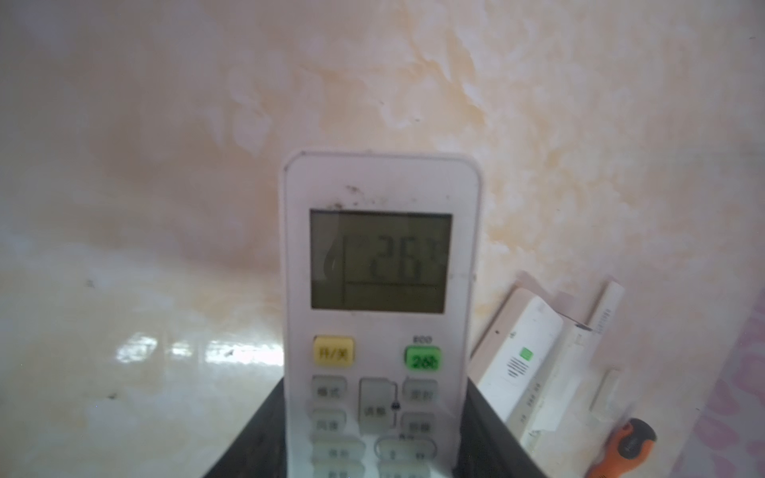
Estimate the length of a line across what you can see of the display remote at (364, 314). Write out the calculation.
True size ~ 5.1 cm
Edge pixels: (286, 314), (469, 314)
Apparent size = 469 - 286 = 183 px
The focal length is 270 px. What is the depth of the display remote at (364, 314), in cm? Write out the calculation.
Depth = focal length * true size / apparent size = 270 * 5.1 / 183 = 7.5 cm
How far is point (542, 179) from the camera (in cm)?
18.8
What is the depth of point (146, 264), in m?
0.11
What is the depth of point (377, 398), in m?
0.08
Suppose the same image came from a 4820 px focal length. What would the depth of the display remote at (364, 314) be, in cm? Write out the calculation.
Depth = focal length * true size / apparent size = 4820 * 5.1 / 183 = 134.3 cm
